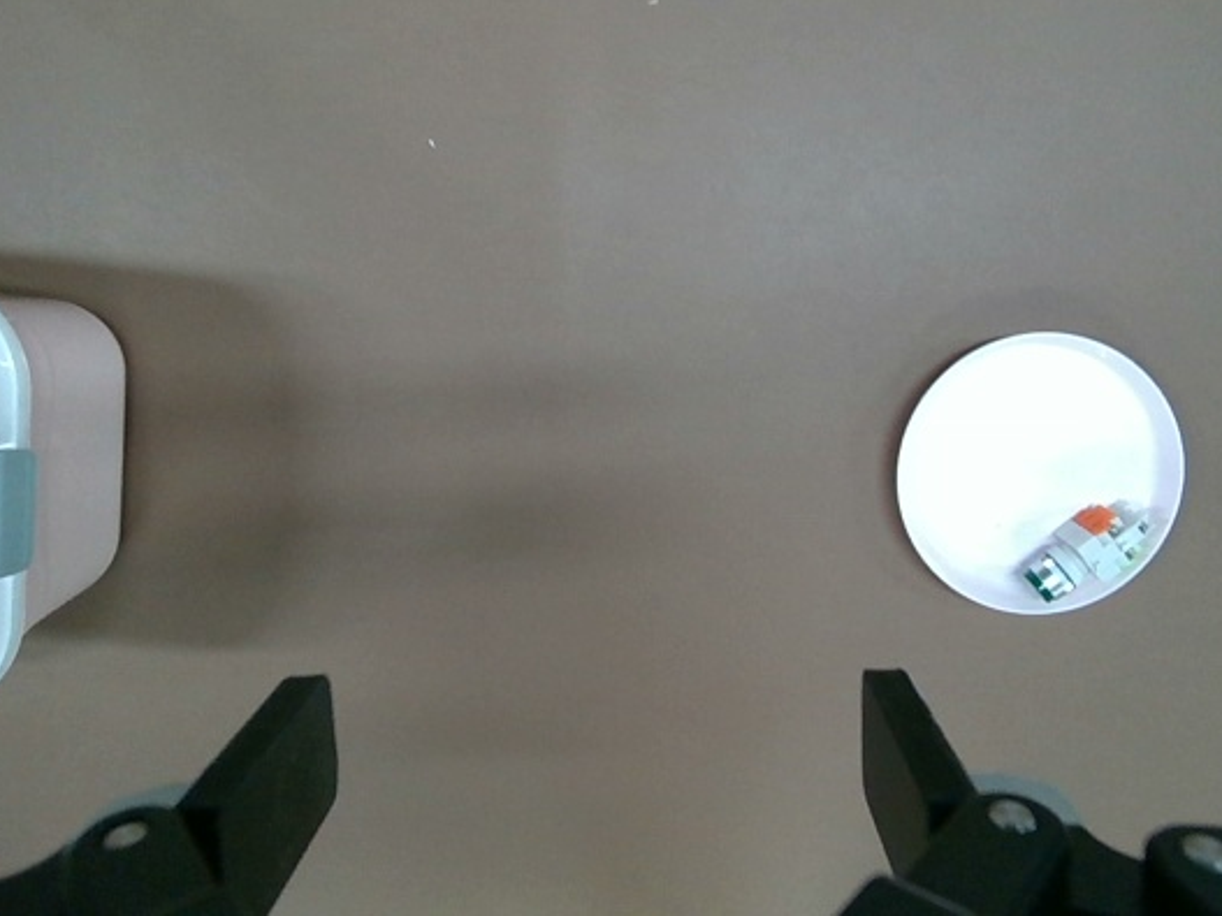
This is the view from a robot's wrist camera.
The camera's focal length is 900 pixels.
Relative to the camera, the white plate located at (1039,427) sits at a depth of 59 cm.
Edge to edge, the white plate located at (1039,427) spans 19 cm.
